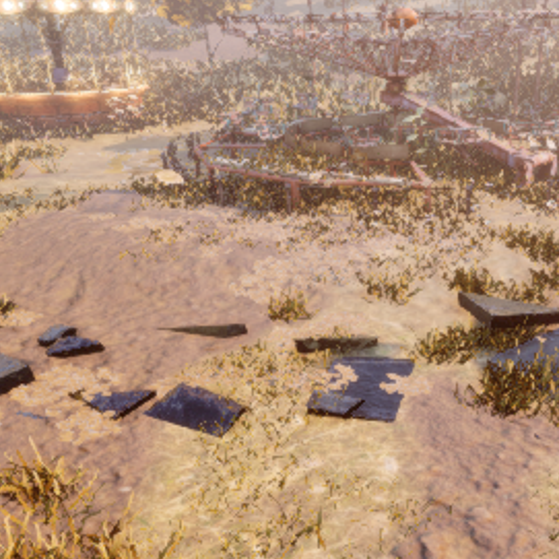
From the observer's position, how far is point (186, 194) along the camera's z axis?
699 inches

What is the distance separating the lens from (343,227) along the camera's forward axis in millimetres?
14142

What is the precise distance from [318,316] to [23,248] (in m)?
7.46

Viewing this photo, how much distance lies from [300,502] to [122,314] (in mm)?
5990

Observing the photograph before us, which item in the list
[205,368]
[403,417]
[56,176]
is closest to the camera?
[403,417]

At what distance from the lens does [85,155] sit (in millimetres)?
25283

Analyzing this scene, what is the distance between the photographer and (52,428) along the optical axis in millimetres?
8049

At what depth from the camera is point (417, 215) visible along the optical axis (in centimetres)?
1489

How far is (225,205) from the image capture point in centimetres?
1672

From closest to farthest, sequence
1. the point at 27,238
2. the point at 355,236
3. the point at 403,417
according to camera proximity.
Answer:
1. the point at 403,417
2. the point at 355,236
3. the point at 27,238

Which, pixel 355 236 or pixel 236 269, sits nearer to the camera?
pixel 236 269

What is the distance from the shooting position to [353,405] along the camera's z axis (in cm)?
770

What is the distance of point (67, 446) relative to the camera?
301 inches

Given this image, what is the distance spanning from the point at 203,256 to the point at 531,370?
6.94 metres

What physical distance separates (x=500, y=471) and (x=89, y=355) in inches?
241

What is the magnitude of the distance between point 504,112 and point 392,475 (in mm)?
27601

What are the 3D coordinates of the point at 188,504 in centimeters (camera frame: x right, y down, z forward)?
(-88, 225, 643)

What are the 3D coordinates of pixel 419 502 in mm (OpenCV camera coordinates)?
(1376, 2193, 6106)

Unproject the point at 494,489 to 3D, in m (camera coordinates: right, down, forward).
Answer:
(2.15, 2.11, 6.17)

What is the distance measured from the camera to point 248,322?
34.9 feet

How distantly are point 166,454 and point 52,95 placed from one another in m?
28.6

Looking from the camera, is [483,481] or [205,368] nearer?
[483,481]

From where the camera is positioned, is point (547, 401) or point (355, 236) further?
point (355, 236)
